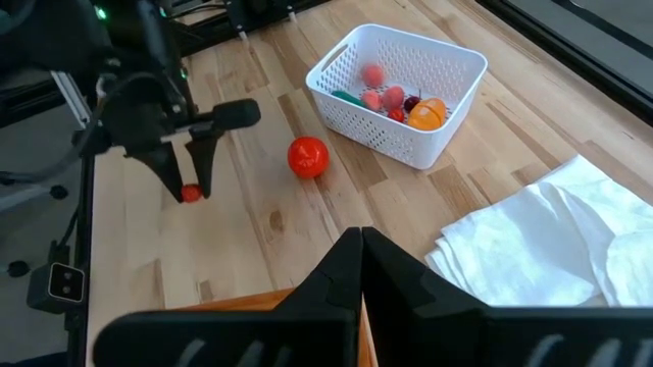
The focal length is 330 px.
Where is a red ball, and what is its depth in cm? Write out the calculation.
Position in the image: (307, 151)
Edge pixels: (288, 157), (328, 157)
Size in pixels = 328 - 288 = 40 px
Actual size ~ 5.2 cm
Depth = focal length * actual size / size in pixels = 330 * 5.2 / 40 = 42.9 cm
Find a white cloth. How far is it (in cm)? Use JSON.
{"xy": [552, 249], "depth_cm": 33.5}
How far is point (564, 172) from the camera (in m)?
0.382
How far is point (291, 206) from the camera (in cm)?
43.2
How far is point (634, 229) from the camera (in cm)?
31.5
